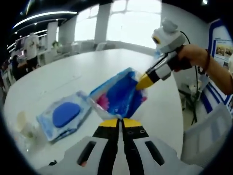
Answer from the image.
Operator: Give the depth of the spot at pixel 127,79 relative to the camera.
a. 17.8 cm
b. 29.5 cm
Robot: a.
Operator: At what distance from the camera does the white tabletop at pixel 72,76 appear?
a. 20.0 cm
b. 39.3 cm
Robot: b.
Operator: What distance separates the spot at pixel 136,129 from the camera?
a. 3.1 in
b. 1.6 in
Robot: a.
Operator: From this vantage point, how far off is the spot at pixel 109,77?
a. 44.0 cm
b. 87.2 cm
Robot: a.
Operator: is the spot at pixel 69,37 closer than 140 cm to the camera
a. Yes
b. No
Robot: b.
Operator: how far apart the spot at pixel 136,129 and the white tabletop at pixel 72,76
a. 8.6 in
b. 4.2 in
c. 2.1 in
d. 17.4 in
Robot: d.
